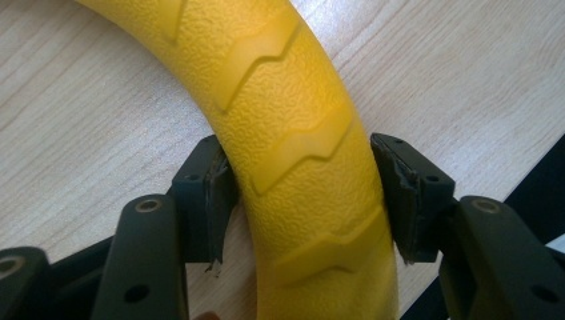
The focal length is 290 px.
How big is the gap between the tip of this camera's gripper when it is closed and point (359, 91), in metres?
0.037

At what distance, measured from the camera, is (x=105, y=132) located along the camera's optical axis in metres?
0.110

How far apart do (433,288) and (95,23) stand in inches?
6.68

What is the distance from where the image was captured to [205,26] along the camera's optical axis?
0.075 meters

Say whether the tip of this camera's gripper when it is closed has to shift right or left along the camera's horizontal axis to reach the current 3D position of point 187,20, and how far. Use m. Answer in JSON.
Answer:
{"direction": "left", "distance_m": 0.030}

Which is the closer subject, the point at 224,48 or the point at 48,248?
the point at 224,48

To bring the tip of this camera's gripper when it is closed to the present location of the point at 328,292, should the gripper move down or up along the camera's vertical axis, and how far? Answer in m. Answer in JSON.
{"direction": "down", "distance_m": 0.036}

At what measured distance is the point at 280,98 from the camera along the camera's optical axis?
0.075 meters

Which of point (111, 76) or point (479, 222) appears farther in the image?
point (111, 76)

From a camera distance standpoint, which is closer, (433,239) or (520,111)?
(433,239)

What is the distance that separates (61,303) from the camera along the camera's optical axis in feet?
0.199

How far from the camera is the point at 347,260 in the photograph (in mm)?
68

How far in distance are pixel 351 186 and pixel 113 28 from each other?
0.109 metres

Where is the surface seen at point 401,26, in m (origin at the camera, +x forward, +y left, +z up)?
(0.122, -0.050, 0.057)

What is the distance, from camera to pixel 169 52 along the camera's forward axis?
82 mm

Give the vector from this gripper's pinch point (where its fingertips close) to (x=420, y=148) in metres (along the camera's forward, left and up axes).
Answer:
(0.011, -0.052, 0.000)

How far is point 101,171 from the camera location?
0.357ft

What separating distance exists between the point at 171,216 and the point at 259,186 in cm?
2.2

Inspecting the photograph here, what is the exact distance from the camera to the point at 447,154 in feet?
0.392

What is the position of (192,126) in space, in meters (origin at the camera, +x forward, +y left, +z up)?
(0.112, 0.035, 0.013)

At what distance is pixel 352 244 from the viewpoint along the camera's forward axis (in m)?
0.068

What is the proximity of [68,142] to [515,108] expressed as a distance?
0.182 m

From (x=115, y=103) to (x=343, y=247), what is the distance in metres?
0.099

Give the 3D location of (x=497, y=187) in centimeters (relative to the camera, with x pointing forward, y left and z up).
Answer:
(12.0, -9.0, -1.1)

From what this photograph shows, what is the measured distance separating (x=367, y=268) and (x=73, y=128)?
113 mm
